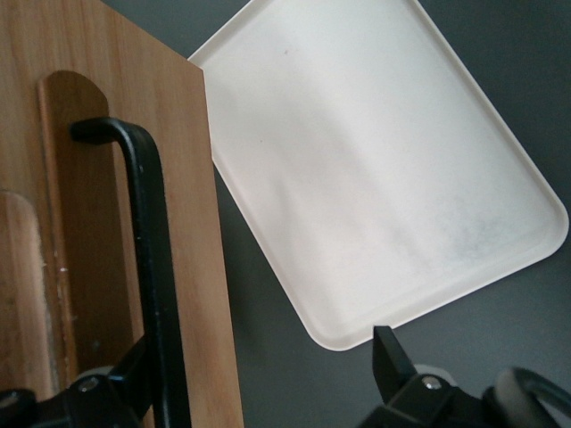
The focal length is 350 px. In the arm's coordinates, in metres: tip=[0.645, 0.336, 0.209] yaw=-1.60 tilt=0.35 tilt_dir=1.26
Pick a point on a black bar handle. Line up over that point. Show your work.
Black bar handle: at (163, 341)
Spot straight below the gripper: (352, 256)
Offset right in the picture ≈ -0.022 m
Offset up in the picture ≈ 0.009 m (measured in the arm's xy plane; from this camera angle, the point appears below the landing spot)
Picture right, in the arm's axes = (cos(yaw), sin(yaw)) = (cos(-1.60), sin(-1.60)) = (-0.029, -1.000)
Picture up, in the arm's axes = (-sin(yaw), cos(yaw)) = (1.000, -0.029)
Move = offset right × picture right + offset up × picture up = -0.022 × (-0.029, -1.000) + 0.009 × (1.000, -0.029) = (0.010, 0.022) m
Goal = tip + move = (0.645, 0.336) + (0.010, 0.022) = (0.655, 0.358) m
Distance to move = √(0.010² + 0.022²) = 0.024 m
Lined up already (within 0.02 m)? 0.024 ≥ 0.02, so no
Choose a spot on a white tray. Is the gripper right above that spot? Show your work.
White tray: at (389, 196)
Spot straight below the gripper: (352, 256)
Offset right in the picture ≈ 0.039 m
Offset up in the picture ≈ 0.062 m
Picture right, in the arm's axes = (cos(yaw), sin(yaw)) = (cos(-1.60), sin(-1.60)) = (-0.029, -1.000)
Picture up, in the arm's axes = (-sin(yaw), cos(yaw)) = (1.000, -0.029)
Move = offset right × picture right + offset up × picture up = 0.039 × (-0.029, -1.000) + 0.062 × (1.000, -0.029) = (0.061, -0.041) m
Goal = tip + move = (0.645, 0.336) + (0.061, -0.041) = (0.706, 0.295) m
Distance to move = √(0.061² + (-0.041)²) = 0.073 m
Lined up (within 0.02 m)? 0.073 ≥ 0.02, so no
